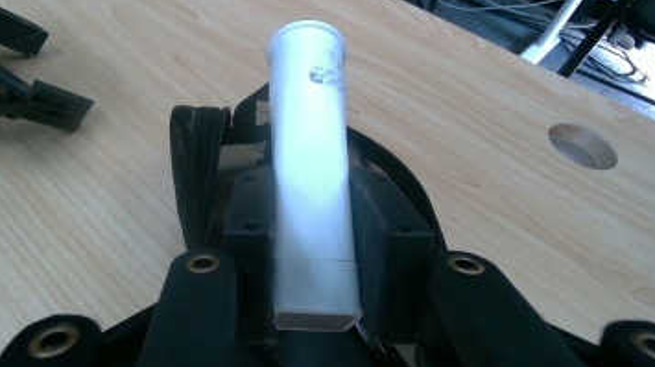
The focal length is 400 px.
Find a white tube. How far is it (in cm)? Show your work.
Location: (309, 146)
Opposite edges: (276, 177), (348, 175)
Span in pixels = √((348 - 276)² + (177 - 175)²) = 72 px
Physical span ≈ 1.9 cm
Depth = focal length × physical span / span in pixels = 400 × 1.9 / 72 = 10.6 cm
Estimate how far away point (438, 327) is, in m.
0.071
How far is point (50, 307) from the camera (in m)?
0.191
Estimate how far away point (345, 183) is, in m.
0.106
